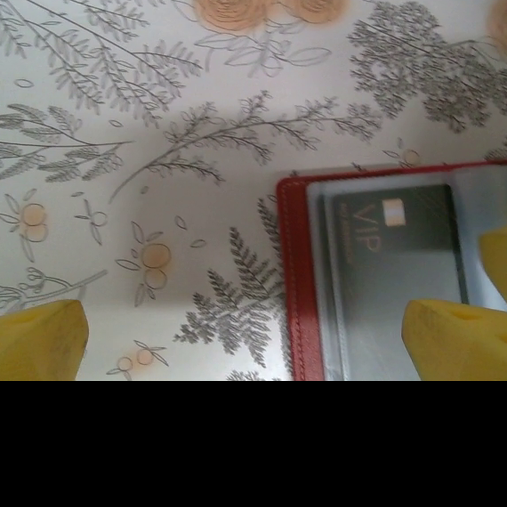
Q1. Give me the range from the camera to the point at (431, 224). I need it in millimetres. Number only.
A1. 148

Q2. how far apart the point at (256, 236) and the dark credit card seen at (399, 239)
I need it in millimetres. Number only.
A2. 62

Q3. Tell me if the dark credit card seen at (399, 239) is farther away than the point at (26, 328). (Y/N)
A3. Y

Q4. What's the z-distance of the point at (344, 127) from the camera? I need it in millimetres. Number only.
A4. 163

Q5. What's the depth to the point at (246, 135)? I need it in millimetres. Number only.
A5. 160

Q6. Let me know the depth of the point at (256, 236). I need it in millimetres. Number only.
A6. 156

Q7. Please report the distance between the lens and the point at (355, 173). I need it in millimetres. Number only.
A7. 160

